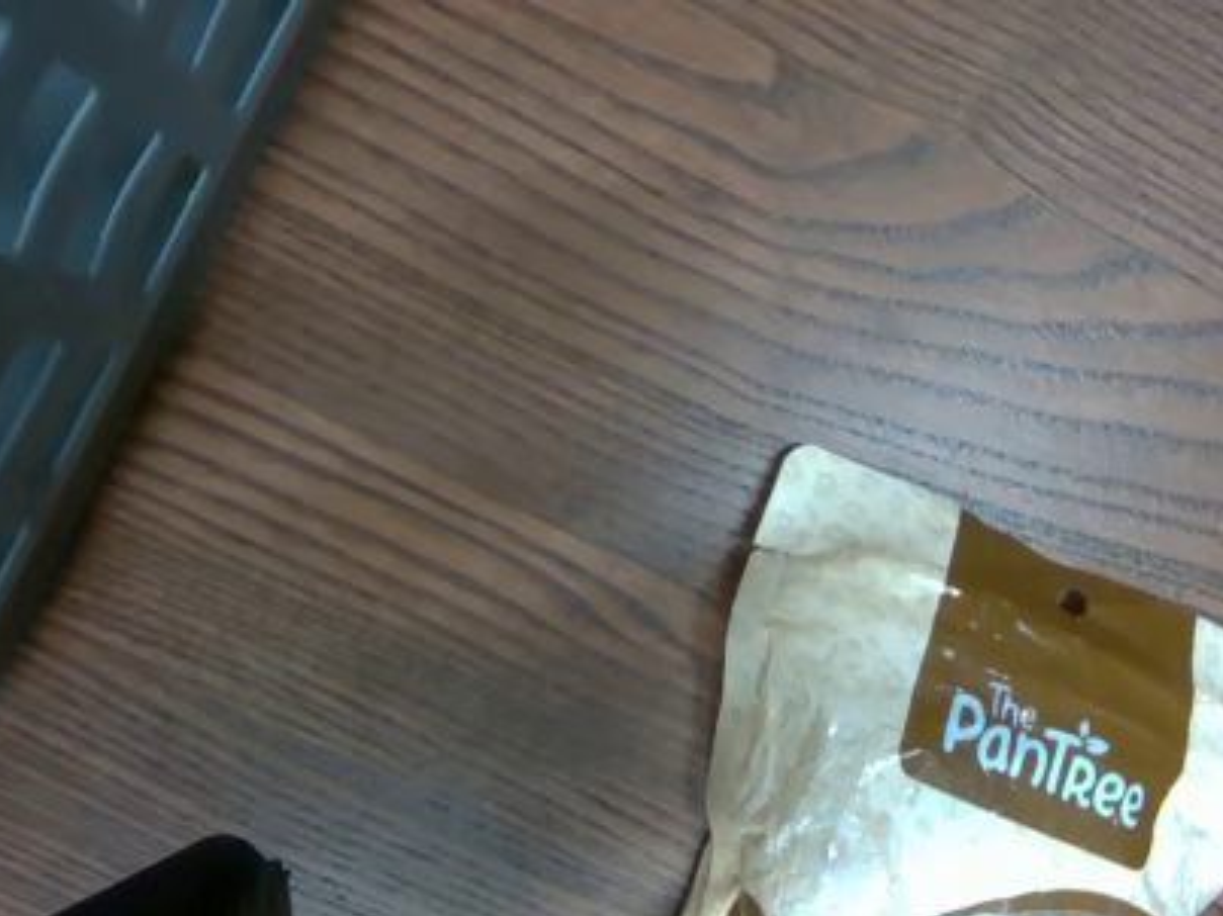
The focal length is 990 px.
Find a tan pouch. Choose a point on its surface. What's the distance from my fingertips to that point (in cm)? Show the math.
Where the fingertips would meet: pixel (732, 898), depth ≈ 9.5 cm
Tan pouch: pixel (1015, 747), depth ≈ 21.6 cm
Ahead = object depth - fingertip depth = 21.6 - 9.5 = 12.1 cm
Right of the fingertips ≈ 6.1 cm
Down from the fingertips ≈ 1.0 cm
Distance = √(ahead² + right² + down²) = √(12.1² + 6.1² + 1.0²) = 13.6 cm
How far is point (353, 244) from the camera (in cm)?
22.3
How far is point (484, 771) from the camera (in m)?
0.235
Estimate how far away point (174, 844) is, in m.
0.230
